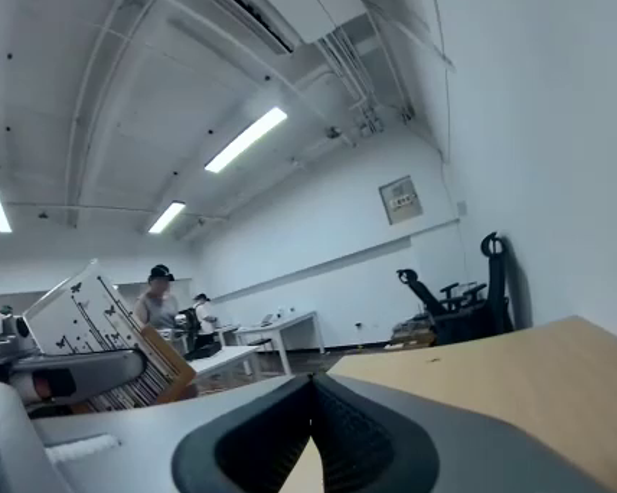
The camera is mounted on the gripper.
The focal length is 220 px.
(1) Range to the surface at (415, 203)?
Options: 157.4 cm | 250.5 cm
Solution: 250.5 cm
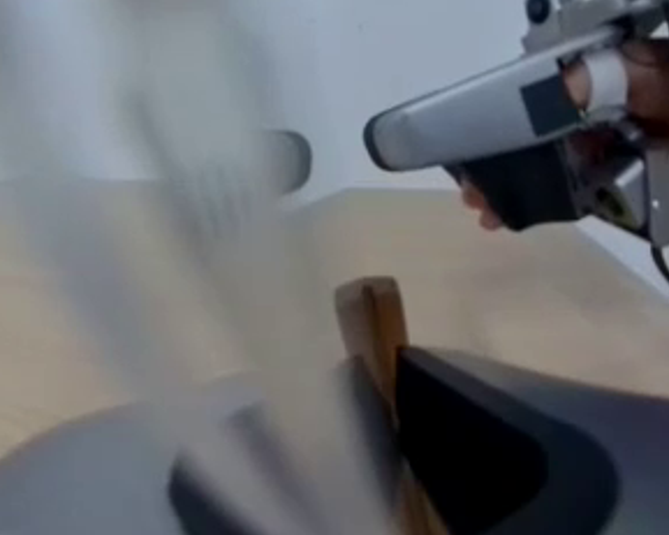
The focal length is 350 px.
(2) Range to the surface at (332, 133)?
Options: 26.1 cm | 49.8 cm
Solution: 49.8 cm
